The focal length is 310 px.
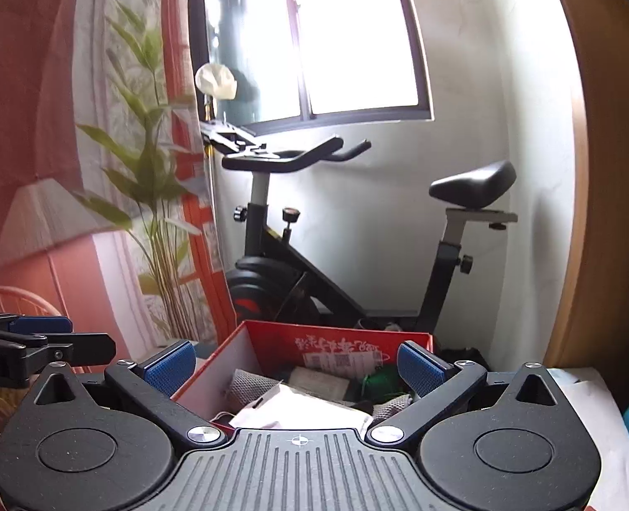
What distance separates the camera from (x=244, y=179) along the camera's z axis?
4.070ft

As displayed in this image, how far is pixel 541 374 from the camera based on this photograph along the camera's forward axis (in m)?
0.072

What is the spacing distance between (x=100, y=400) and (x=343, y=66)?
1.371 metres

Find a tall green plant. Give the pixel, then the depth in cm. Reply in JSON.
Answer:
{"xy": [152, 187], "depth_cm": 65.9}

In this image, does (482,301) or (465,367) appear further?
(482,301)

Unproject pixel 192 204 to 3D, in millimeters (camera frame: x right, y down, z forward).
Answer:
(-328, -142, 796)

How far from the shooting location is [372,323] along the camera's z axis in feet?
2.724

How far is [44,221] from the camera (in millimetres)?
400

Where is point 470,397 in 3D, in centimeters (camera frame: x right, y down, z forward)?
(4.4, 3.8, 7.2)

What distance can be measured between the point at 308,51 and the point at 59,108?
1.071m

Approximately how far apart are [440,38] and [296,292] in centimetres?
102.7

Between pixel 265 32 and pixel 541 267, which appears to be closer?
pixel 541 267

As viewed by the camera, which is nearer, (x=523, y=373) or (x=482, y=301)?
(x=523, y=373)

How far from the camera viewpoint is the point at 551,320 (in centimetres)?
53.1

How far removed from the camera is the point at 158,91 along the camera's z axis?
63.4cm

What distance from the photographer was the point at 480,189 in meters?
0.654

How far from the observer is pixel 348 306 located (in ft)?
3.154

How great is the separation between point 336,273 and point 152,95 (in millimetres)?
933
